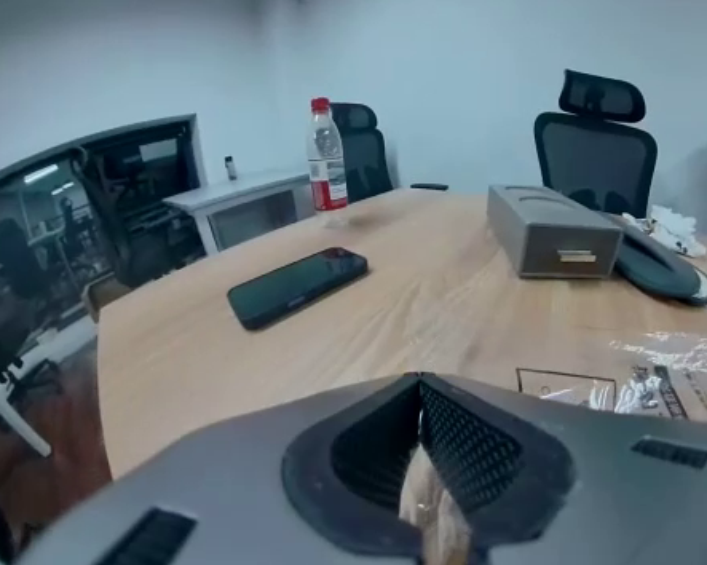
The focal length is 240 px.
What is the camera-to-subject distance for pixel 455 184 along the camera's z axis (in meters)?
1.319

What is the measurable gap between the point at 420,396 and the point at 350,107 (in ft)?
4.943

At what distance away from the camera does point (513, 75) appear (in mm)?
812

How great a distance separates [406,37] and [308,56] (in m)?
0.899

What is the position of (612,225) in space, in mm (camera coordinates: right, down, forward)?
(273, -57, 161)

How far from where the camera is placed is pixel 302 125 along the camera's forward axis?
1.870 metres

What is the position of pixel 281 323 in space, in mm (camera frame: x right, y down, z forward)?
(-68, 38, 231)

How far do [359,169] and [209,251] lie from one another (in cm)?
95.8

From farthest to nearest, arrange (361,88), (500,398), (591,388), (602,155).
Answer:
(361,88)
(602,155)
(591,388)
(500,398)

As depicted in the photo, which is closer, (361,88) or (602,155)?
(602,155)

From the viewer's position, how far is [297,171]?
1.675m

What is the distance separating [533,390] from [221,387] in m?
0.220

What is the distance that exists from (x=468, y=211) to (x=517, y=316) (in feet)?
1.143

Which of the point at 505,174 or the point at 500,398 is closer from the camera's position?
the point at 500,398

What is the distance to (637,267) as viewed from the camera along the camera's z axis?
0.526ft

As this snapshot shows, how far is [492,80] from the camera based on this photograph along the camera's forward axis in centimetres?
89.6

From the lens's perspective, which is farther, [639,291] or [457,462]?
[639,291]

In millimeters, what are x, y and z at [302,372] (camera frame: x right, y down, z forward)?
(-39, 66, 178)

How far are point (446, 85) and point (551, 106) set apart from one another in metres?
0.621

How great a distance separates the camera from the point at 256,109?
191.8 centimetres

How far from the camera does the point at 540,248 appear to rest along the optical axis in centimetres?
19.8

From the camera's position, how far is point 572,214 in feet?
0.660

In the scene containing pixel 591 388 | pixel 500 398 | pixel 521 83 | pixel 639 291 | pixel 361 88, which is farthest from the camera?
pixel 361 88
